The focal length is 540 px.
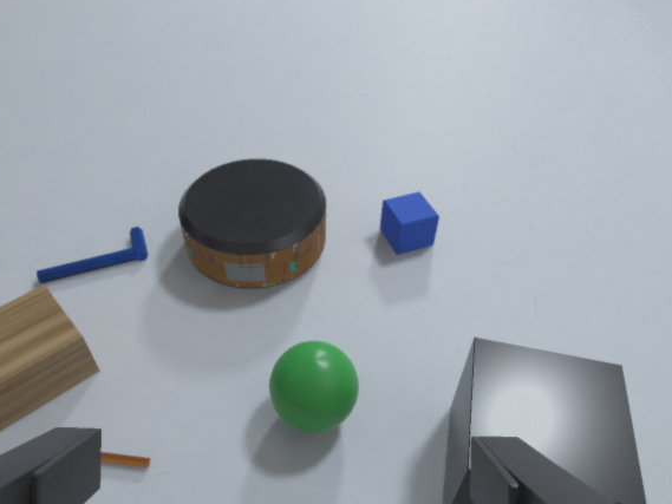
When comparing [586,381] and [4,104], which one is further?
[4,104]

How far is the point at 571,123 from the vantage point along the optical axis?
0.443 m

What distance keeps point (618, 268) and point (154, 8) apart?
21.06 inches

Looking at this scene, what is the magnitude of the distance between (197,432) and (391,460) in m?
0.088

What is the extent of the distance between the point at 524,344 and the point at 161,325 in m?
0.192

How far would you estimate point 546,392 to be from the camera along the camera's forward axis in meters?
0.201

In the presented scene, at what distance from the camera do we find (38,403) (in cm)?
24.8

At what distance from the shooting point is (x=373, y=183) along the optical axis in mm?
380

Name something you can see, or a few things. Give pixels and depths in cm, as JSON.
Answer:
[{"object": "block", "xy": [547, 417], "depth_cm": 19.3}, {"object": "ball", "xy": [313, 386], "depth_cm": 22.1}, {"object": "can", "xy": [253, 223], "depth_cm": 29.4}, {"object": "hex key", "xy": [98, 261], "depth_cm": 31.1}, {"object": "cube", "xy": [409, 222], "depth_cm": 31.3}]

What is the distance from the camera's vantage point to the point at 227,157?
0.399 m

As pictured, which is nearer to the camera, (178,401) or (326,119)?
(178,401)

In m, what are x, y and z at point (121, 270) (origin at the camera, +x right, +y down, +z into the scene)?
(-0.126, 0.011, 0.315)

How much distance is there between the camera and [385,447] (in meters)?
0.242

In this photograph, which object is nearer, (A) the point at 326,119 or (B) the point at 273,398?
(B) the point at 273,398

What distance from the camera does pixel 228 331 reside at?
28.6 centimetres

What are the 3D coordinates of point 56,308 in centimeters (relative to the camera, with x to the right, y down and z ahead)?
(-13.4, 2.7, 25.7)

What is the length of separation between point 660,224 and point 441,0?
394 millimetres

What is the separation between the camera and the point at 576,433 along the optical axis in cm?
18.9
